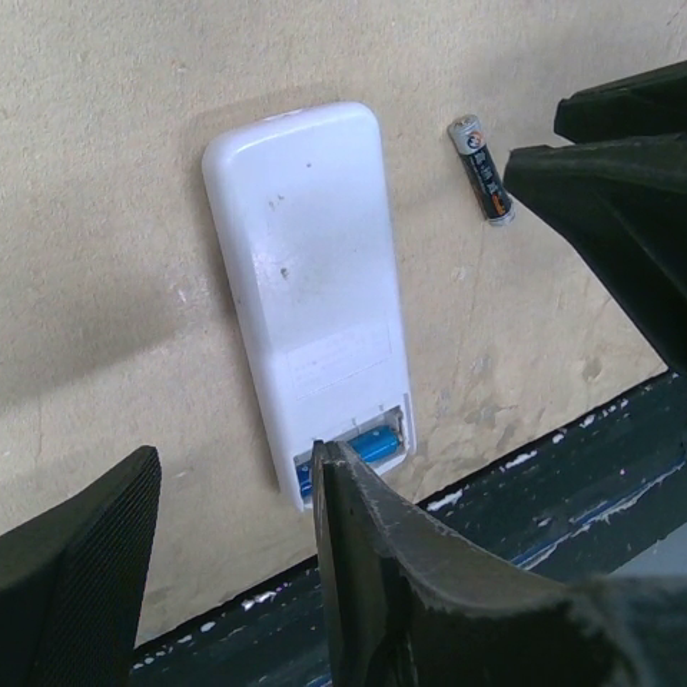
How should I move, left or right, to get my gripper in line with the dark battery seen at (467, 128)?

Right

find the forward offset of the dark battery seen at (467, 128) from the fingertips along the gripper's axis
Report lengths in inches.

Around 4.6 in

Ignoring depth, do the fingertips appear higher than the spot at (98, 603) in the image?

Yes

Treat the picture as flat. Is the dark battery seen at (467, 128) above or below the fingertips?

Above

